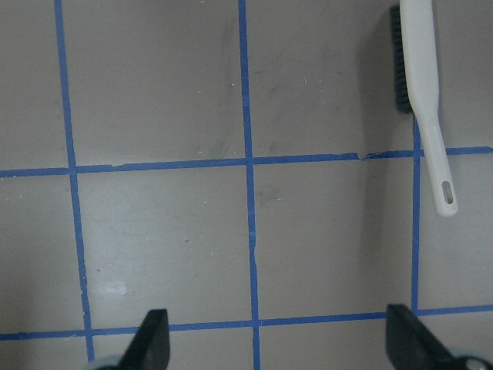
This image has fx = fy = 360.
Operator: How much further along its pointing direction must the tool tip go to reach the level of the handle near x=435, y=156? Tell me briefly.
Robot: Roughly 11.2 inches ahead of the tips.
Operator: to point at the handle near x=435, y=156 how must the gripper move in left right and up down
Answer in a sentence.
Robot: Shift it 8.4 inches to the right and 2.6 inches up.
